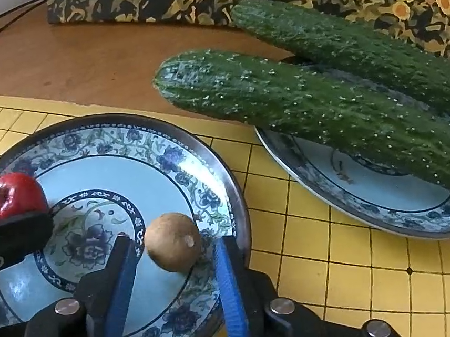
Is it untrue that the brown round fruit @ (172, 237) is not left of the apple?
no

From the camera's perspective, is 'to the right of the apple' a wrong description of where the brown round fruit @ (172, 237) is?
no

